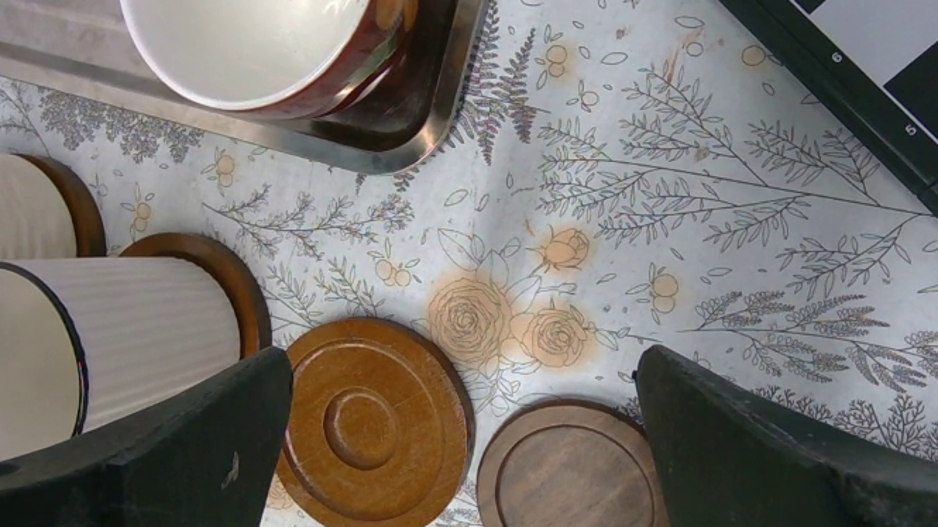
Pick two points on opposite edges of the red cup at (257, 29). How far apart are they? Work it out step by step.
Real size ≈ 10.7 cm
Edges: (129, 29), (411, 29)
Apparent size = 411 - 129 = 282 px
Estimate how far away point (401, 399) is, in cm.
28.9
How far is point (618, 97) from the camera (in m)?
0.256
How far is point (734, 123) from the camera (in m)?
0.243
